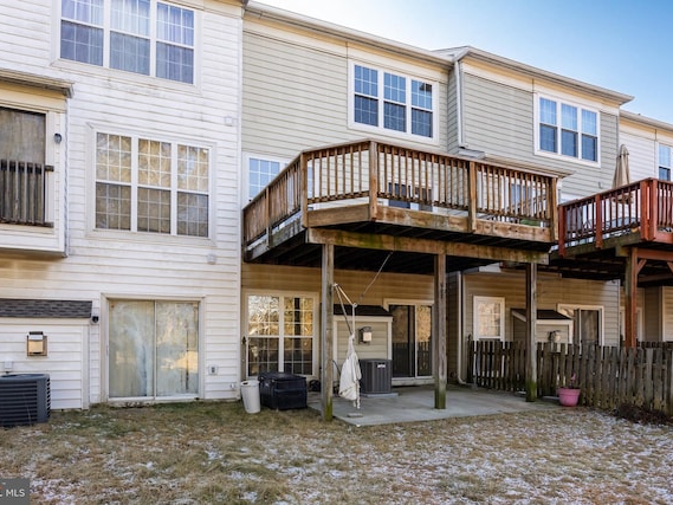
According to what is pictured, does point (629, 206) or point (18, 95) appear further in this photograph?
point (629, 206)

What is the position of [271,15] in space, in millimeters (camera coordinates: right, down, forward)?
(-1362, -4943, 10874)

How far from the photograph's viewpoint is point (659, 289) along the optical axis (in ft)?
55.0

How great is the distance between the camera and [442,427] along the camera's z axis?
766 centimetres

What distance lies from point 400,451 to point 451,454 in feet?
1.97

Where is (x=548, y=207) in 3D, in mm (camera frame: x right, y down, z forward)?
(3742, -795, 9301)

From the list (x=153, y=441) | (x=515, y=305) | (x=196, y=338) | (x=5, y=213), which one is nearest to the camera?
(x=153, y=441)

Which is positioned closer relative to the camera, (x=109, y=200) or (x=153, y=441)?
(x=153, y=441)

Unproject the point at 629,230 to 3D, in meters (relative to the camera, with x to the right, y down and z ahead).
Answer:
(5.69, -0.44, 10.23)

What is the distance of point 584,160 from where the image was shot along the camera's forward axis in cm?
1476

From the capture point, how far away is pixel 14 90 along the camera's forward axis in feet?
26.2

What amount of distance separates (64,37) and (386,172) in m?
6.16

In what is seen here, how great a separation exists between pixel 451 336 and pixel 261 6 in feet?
29.0

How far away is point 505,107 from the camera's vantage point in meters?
13.5

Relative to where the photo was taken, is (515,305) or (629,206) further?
(515,305)

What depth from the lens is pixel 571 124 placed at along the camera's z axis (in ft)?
47.9

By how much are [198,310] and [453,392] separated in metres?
5.67

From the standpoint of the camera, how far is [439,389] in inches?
346

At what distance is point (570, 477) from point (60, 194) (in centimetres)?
806

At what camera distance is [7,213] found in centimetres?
783

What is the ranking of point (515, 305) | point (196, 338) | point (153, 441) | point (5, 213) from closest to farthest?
point (153, 441) → point (5, 213) → point (196, 338) → point (515, 305)

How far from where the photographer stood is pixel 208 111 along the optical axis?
9985 mm

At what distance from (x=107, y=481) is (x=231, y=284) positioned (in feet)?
16.9
